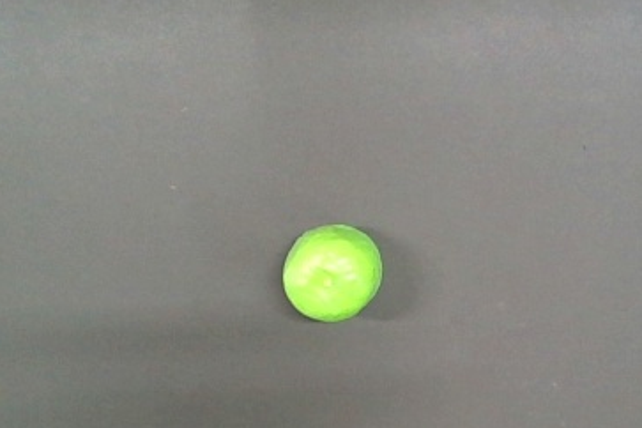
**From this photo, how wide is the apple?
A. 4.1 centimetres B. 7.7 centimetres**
B

